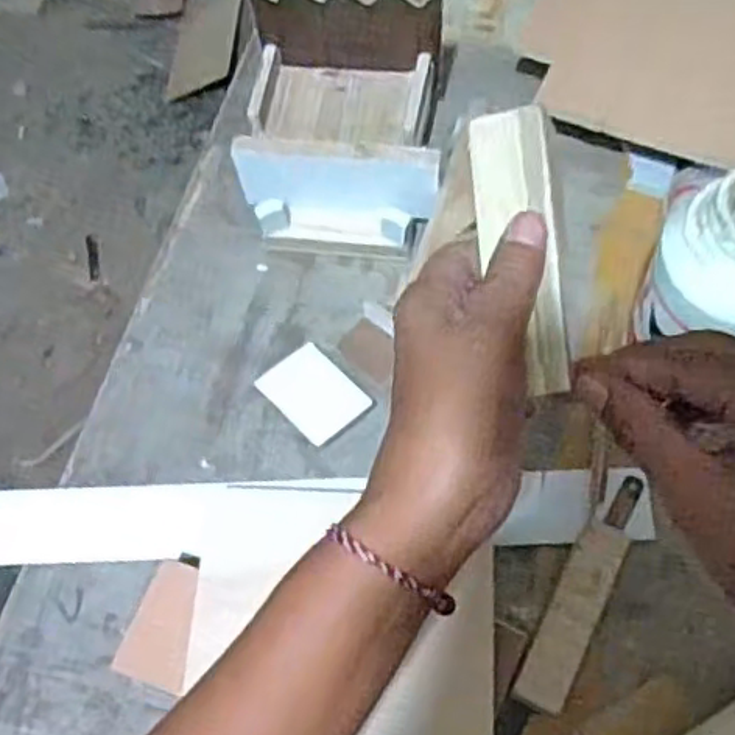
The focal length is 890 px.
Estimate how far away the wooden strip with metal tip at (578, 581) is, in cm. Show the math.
Endpoints: (630, 476), (533, 709)
Actual size ≈ 13.9 cm
Apparent size = √((630 − 533)² + (709 − 476)²) = 252 px
Depth = focal length × actual size / apparent size = 890 × 13.9 / 252 = 49.1 cm
